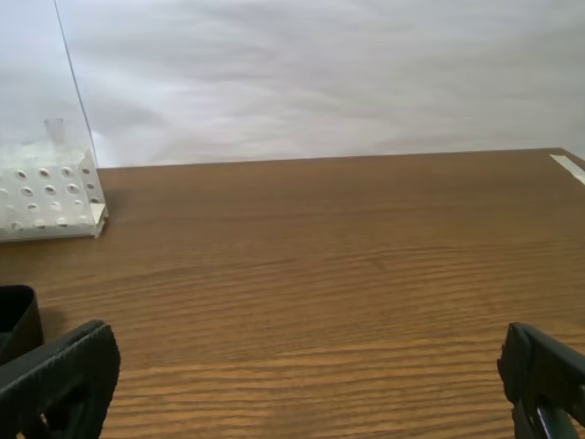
When the surface at 45,256 and the surface at 211,90 are compared by camera distance, the farther is the surface at 211,90.
The estimated depth of the surface at 310,350 from the camera is 31.7 cm.
Seen from the camera, the surface at 209,242 lies at a depth of 44.7 cm.
The camera's distance to the surface at 128,176 is greater than its distance to the surface at 0,265 by 17.4 cm.
